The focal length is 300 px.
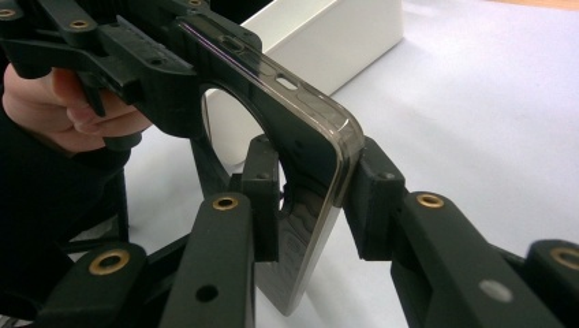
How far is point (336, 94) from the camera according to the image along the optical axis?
35.0 centimetres

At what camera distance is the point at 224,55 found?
91mm

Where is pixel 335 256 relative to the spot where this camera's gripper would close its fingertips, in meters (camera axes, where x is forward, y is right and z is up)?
(0.115, 0.027, -0.064)

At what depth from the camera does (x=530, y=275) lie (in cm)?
6.0

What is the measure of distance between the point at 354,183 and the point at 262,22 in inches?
13.39

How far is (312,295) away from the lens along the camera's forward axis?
21.6 centimetres

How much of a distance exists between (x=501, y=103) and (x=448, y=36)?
122mm

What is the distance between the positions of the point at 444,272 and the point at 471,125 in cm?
23.8

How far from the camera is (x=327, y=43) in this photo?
303 mm

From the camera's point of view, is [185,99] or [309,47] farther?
[309,47]

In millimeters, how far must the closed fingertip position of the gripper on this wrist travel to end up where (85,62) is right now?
99

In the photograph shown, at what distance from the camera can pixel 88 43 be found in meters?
0.114

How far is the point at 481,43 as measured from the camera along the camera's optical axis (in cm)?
30.3

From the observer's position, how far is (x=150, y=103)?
109 mm

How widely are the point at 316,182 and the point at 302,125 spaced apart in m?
0.018

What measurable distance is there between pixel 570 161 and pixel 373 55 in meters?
0.212

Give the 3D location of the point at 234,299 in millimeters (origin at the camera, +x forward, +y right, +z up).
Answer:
(48, -9, -22)

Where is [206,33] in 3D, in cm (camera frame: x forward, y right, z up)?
(9.5, -2.6, 4.2)

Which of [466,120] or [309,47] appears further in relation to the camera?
[309,47]

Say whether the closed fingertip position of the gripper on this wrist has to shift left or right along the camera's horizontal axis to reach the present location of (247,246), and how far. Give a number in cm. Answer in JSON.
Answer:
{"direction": "left", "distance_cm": 1.7}

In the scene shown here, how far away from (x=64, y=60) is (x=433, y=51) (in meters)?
0.335

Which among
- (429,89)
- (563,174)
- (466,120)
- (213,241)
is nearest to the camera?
(213,241)

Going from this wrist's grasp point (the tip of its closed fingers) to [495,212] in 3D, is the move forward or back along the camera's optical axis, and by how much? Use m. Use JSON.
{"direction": "forward", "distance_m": 0.087}

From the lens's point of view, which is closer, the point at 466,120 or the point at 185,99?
the point at 185,99

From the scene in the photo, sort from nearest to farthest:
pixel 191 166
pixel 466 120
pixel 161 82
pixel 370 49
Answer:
pixel 161 82 → pixel 466 120 → pixel 370 49 → pixel 191 166

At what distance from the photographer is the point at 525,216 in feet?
0.625

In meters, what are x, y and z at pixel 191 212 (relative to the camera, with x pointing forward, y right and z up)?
(0.325, -0.107, -0.054)
